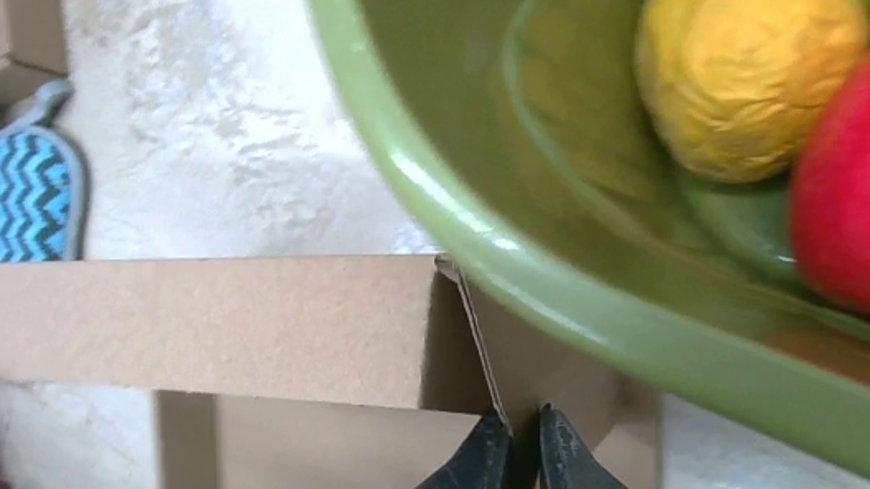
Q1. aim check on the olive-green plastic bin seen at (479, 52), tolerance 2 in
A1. No

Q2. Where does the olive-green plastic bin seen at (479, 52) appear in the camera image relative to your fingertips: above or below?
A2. The olive-green plastic bin seen at (479, 52) appears above the fingertips in the camera image.

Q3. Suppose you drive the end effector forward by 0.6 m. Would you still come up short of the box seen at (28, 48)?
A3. No

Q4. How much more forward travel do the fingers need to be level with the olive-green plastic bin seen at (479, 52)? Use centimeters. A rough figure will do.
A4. That'd be 3 cm.

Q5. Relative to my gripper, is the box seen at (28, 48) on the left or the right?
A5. From what I can see, left.

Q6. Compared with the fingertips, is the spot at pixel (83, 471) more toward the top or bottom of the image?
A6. The spot at pixel (83, 471) is nearer the bottom of the image than the fingertips.

